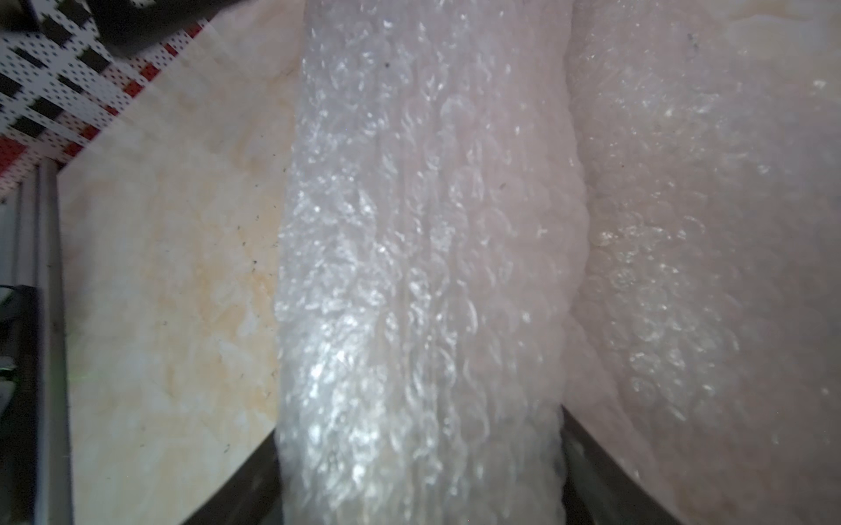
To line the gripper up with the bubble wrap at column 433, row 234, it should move 0.2 centimeters to the right and 6.5 centimeters up.
